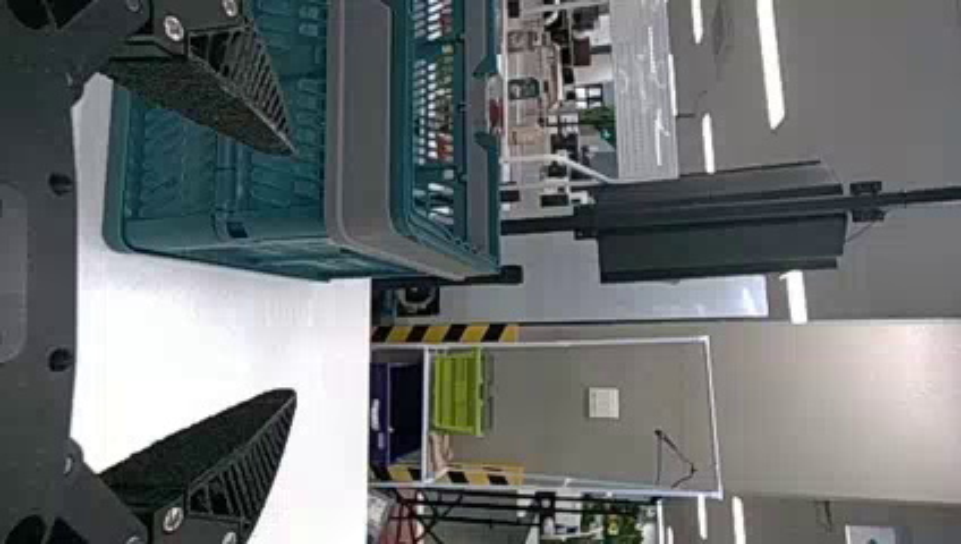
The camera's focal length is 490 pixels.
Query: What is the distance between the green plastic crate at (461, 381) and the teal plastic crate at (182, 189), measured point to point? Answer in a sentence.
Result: It's about 1.695 m.
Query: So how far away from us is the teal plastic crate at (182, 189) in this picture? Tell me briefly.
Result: Looks like 0.369 m.
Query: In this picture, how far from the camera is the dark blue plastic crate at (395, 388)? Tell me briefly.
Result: Looks like 2.052 m.
